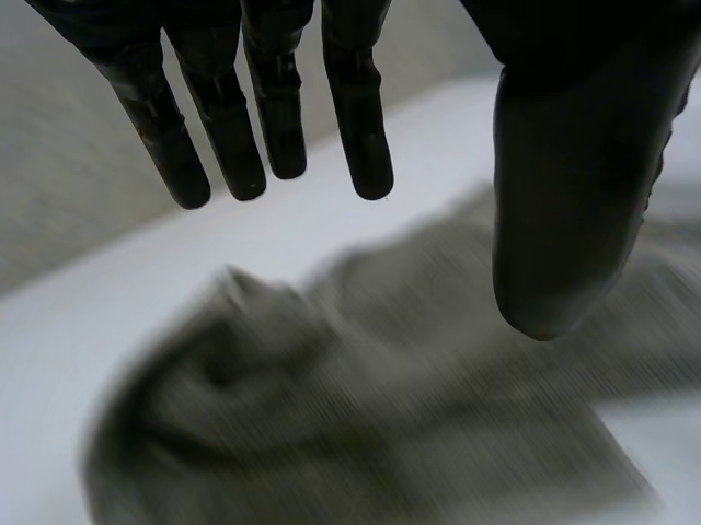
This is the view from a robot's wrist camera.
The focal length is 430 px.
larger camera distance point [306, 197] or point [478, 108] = point [478, 108]
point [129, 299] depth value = 50 cm
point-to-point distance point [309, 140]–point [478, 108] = 32 cm
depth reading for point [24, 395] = 40 cm
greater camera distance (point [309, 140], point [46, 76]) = point [309, 140]
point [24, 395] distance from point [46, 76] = 43 cm
